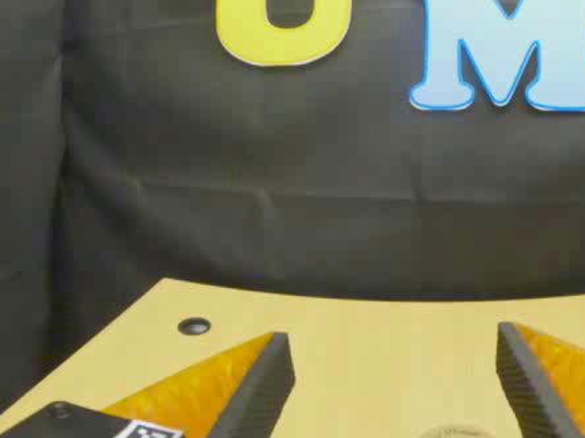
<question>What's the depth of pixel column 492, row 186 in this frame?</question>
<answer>76 cm</answer>
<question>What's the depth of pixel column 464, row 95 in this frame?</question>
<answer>71 cm</answer>
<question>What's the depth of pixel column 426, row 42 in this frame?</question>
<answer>72 cm</answer>
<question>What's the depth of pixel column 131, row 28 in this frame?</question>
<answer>89 cm</answer>
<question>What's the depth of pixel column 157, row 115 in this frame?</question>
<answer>91 cm</answer>
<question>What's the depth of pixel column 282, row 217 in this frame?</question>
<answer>89 cm</answer>
